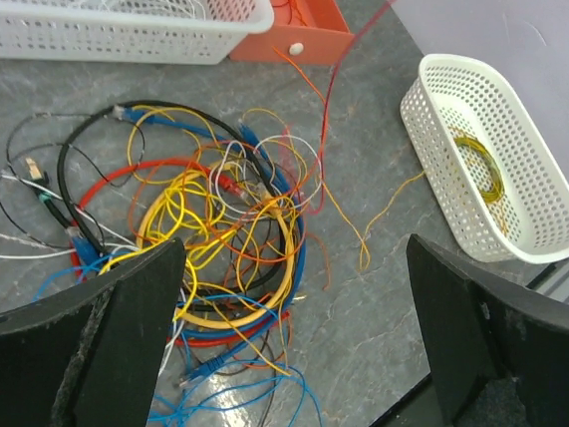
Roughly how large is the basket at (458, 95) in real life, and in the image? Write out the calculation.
Real span ≈ 35.0 cm
Edge pixels: (434, 55), (538, 263)
Span in pixels = √((538 - 434)² + (263 - 55)²) = 233 px
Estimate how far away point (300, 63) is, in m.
0.602
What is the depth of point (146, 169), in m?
0.422
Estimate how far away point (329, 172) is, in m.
0.536
